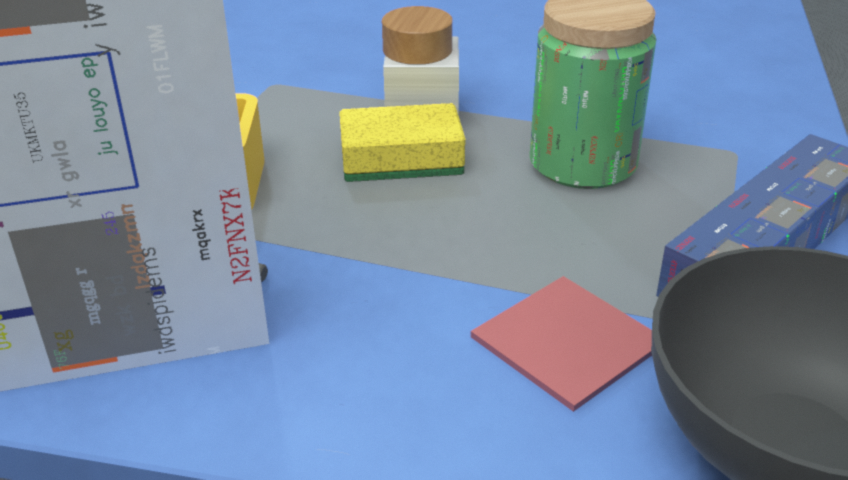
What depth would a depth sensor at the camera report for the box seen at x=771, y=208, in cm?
55.4
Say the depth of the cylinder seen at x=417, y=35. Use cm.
66.8
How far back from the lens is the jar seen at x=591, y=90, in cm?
59.5
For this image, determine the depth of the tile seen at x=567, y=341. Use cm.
50.7
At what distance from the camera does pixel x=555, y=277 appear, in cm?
56.2
